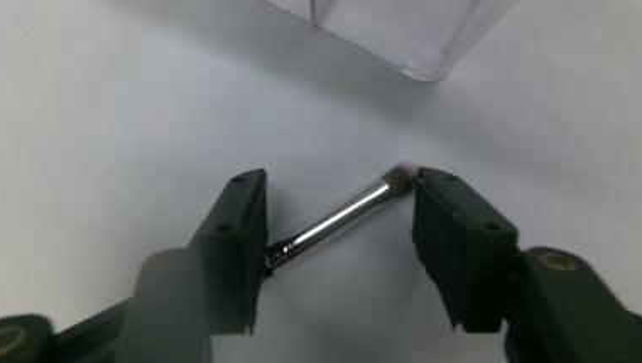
Given 0.048 meters, is the makeup brush at pixel column 337, row 218 nearer the camera than that? (Y/N)
Answer:
N
How far back from the lens is pixel column 338, row 181?
Answer:
0.111 meters
Camera distance of pixel column 573, row 140?
Answer:
0.111 meters
Estimate depth: pixel column 536, row 184.
Answer:
0.110 meters
depth from camera for pixel column 48, row 301
Answer:
0.109 meters
What distance is there between the makeup brush at pixel column 337, row 218 and pixel column 66, row 139?
Answer:
0.088 meters
i need the depth for pixel column 51, row 270
Answer:
0.110 meters
